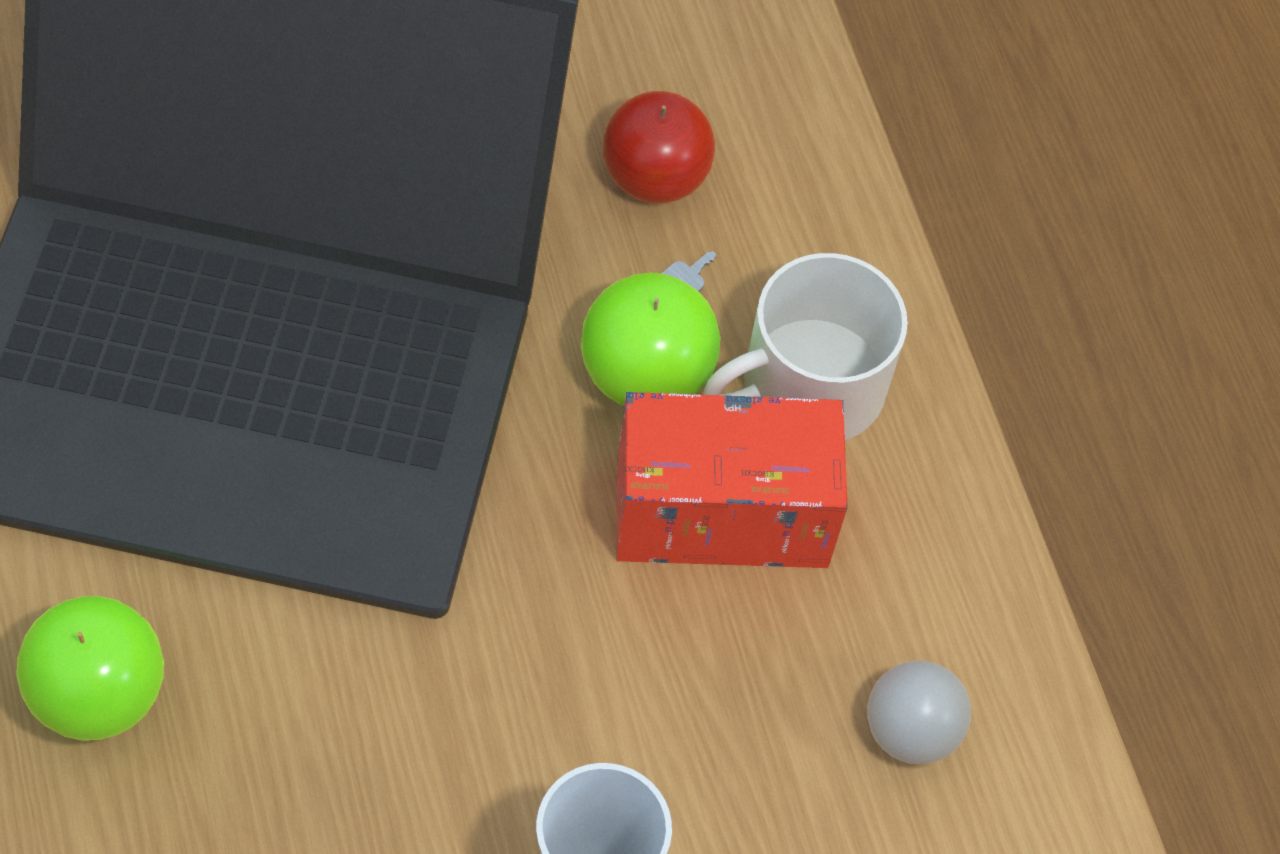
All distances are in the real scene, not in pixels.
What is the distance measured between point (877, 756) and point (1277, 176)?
4.957 ft

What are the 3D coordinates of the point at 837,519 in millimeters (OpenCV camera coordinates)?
(109, 51, 1393)

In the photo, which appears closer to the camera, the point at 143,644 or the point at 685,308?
the point at 143,644

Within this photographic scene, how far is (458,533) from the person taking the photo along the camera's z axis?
4.694 feet

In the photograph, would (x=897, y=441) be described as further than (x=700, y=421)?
Yes

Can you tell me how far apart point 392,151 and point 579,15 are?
0.217 metres

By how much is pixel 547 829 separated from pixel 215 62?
0.495 m

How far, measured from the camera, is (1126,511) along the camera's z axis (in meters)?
2.516

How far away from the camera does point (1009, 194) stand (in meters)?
2.689

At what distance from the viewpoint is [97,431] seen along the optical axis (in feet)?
4.743

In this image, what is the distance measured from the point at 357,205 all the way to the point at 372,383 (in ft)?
0.353

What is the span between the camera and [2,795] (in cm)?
135.1

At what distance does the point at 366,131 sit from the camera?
1464 mm

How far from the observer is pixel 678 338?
1.434m

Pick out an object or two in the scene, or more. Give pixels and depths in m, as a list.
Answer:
- box (730, 480): 1.382 m
- laptop (273, 279): 1.501 m

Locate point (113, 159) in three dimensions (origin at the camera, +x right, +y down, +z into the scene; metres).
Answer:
(-0.313, -0.159, 1.497)

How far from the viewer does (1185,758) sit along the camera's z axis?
2.394m
